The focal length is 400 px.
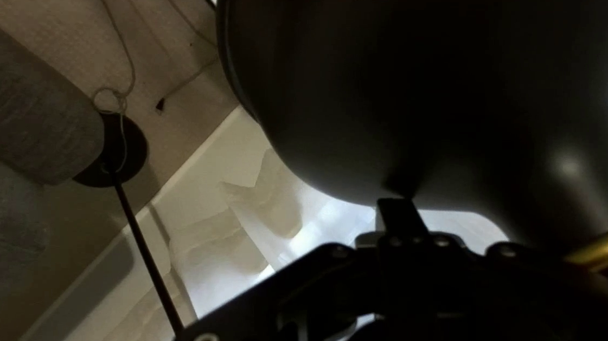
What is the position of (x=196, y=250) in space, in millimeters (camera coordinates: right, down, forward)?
(-282, 213, 1057)

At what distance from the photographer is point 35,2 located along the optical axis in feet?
3.859

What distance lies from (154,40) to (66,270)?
38.29 inches

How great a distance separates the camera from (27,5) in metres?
1.172

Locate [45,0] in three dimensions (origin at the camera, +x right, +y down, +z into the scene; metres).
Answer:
(-0.733, -0.484, 1.187)

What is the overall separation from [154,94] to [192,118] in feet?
0.567

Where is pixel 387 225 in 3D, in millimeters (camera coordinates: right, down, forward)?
(30, 20, 140)

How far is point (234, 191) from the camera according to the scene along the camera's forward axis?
1.088 m

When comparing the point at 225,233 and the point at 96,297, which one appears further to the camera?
the point at 96,297

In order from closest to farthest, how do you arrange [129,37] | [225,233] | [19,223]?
[19,223] < [225,233] < [129,37]

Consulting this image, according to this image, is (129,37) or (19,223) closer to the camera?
(19,223)

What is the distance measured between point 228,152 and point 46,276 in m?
0.848

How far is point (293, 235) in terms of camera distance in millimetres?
970

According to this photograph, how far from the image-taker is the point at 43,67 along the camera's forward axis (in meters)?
0.949

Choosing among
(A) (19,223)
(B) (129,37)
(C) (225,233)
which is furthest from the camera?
(B) (129,37)

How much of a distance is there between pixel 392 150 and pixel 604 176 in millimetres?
76

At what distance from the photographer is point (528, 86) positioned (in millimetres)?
137

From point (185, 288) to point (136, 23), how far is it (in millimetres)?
879

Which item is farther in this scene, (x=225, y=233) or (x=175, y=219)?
(x=175, y=219)

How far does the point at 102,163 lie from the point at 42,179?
0.434 meters

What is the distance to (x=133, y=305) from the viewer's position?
4.714 ft

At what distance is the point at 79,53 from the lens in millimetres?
1288

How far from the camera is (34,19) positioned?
3.909ft
